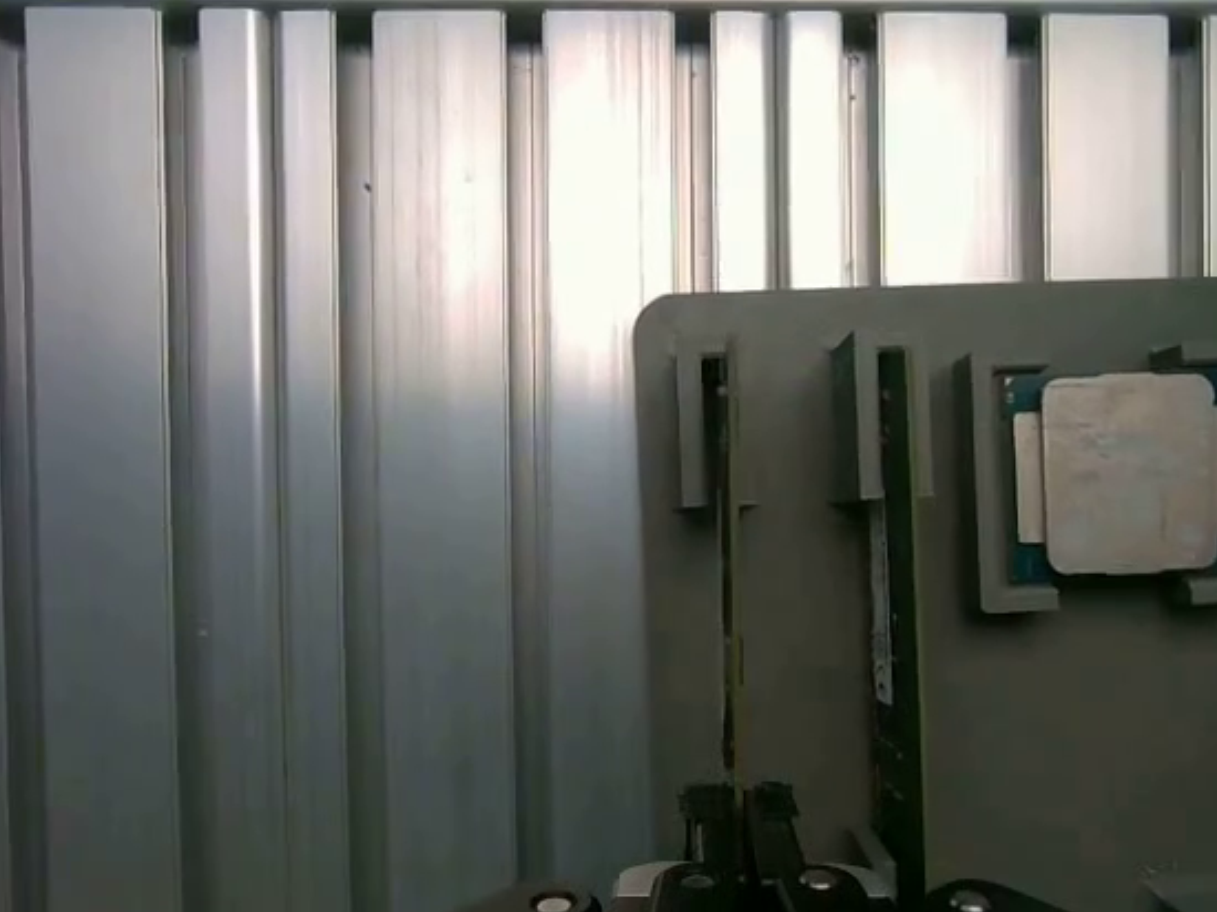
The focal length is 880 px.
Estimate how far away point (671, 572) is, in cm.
20.0
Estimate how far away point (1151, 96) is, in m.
0.21
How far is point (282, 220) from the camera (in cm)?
20.3
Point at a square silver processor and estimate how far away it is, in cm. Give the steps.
Location: (1136, 485)
Edge pixels: (1137, 375), (1137, 574)
Span in pixels = 574 - 375 = 199 px
Real span ≈ 4.3 cm
Distance from the camera = focal length * real span / span in pixels = 880 * 4.3 / 199 = 19.0 cm
